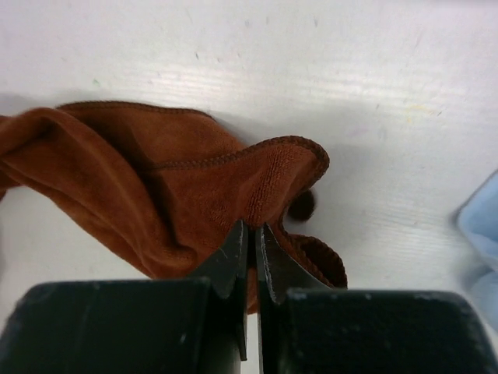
Determine whether the light blue towel @ (478, 217) is within 200 millimetres of the end-effector fingertips. (yes/no)
yes
Suppose you drive the end effector forward by 50 millimetres. Would you still come up short of the brown cloth @ (154, 179)? (yes/no)
yes
Do I correct left or right to get aligned with the brown cloth @ (154, 179)?
left
